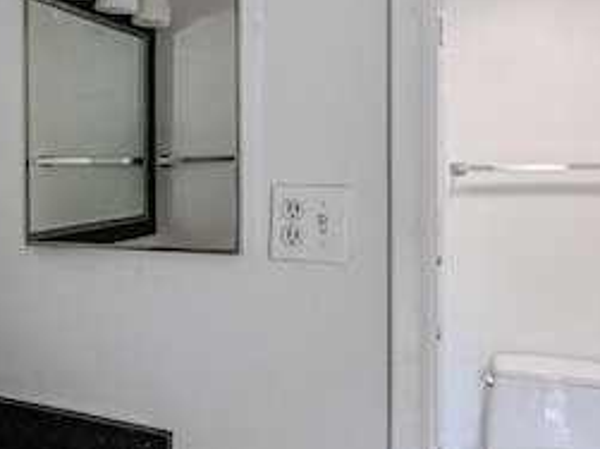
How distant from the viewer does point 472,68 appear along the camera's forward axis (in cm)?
263

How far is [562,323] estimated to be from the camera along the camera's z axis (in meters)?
2.58

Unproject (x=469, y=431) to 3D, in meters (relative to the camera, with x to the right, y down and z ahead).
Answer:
(0.62, 0.80, 2.69)

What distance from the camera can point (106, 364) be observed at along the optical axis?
104 cm

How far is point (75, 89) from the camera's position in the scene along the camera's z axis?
41.4 inches

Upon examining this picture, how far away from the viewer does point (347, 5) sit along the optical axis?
0.92 metres

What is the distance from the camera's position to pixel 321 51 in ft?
3.06

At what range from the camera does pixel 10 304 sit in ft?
3.54

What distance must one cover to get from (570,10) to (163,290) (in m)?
2.13

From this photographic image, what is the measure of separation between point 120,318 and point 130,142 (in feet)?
1.02

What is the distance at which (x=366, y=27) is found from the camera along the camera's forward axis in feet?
3.00

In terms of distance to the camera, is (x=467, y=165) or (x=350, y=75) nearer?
(x=350, y=75)

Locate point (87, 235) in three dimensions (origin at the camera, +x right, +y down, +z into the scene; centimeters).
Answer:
(-38, 2, 104)

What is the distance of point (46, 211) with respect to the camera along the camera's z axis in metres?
1.05

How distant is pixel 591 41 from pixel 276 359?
2077 mm

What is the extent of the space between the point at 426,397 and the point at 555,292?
1.80 metres

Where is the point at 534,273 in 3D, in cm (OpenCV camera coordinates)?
(83, 17, 260)

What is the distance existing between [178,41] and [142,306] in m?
0.45

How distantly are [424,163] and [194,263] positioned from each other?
380mm

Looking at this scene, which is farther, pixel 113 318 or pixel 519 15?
pixel 519 15

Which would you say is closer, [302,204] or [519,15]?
[302,204]
